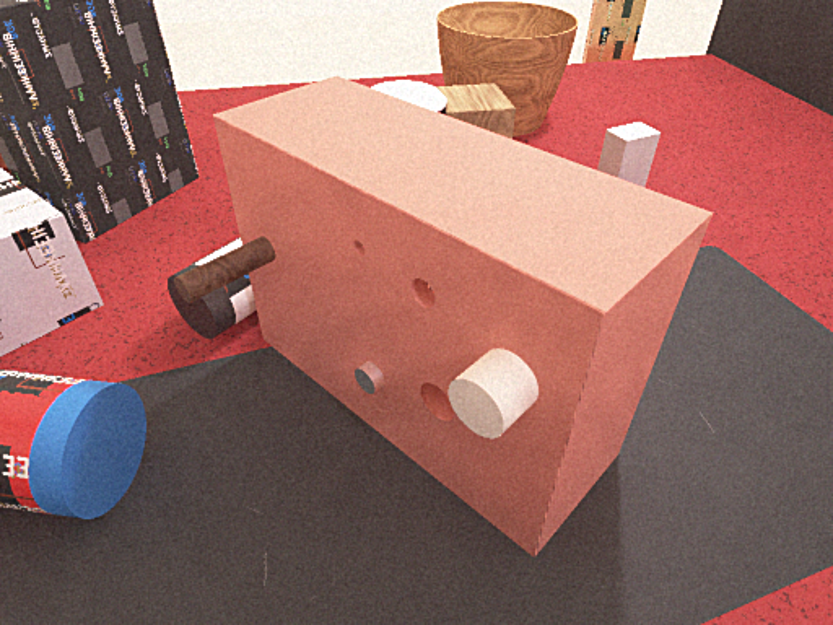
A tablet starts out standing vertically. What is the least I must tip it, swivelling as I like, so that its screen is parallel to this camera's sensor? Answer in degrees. 41 deg
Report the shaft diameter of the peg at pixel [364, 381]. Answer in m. 0.015 m
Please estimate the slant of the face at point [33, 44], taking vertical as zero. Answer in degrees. 0 deg
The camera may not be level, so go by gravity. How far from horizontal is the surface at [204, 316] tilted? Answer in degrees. 89 deg
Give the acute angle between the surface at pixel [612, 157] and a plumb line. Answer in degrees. 0 deg
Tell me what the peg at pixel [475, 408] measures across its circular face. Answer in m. 0.025 m
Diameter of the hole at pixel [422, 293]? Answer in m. 0.013 m
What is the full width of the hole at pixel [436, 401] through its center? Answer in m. 0.020 m
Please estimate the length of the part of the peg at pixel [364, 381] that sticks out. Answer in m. 0.007 m
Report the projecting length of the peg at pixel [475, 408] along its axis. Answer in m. 0.021 m
